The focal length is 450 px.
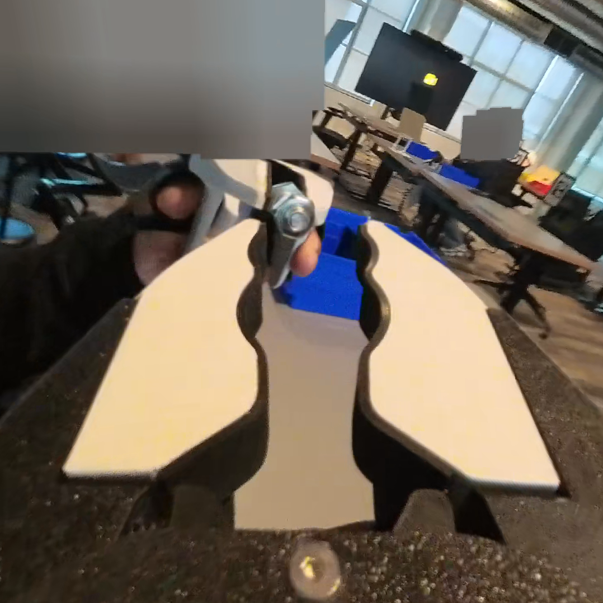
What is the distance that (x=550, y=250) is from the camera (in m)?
2.514

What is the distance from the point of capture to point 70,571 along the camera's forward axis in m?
0.052

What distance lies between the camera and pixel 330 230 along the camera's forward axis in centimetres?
82.1

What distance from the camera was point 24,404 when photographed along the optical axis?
0.074 metres

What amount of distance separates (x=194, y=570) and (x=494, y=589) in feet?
0.104

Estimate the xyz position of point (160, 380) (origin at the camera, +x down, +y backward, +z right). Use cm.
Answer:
(1.2, -7.7, -2.3)

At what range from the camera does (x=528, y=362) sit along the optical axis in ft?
0.261

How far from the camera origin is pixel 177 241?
0.257m

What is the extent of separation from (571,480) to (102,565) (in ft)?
0.194

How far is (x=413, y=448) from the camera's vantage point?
68 millimetres

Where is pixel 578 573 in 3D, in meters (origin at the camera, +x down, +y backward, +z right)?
(0.031, -0.055, 0.032)

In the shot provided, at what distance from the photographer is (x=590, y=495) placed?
0.062 m

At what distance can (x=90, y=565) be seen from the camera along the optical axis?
0.172 feet

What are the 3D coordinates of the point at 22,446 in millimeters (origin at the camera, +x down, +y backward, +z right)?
(20, -68, -40)
